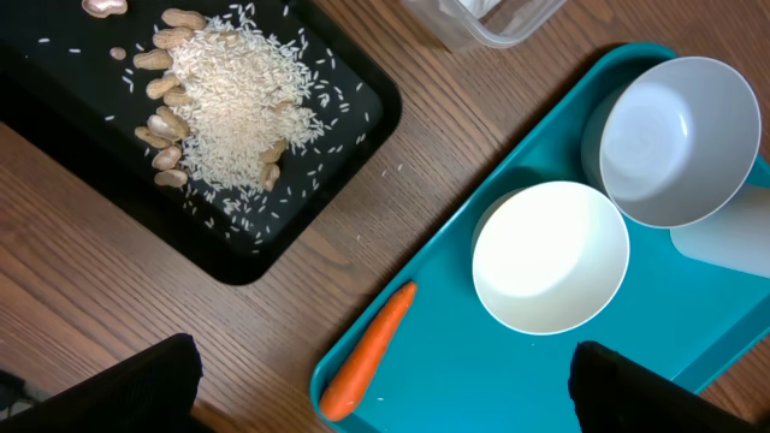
The black tray @ [63, 88], when compared with the carrot @ [343, 395] in the photo, sits on the left.
The carrot @ [343, 395] is the target; the vertical direction the black tray @ [63, 88] needs to travel in the image is down.
best vertical move in the frame to get closer to the teal plastic tray @ [472, 377]: down
The teal plastic tray @ [472, 377] is placed, relative to the carrot @ [343, 395], to the right in this shot.
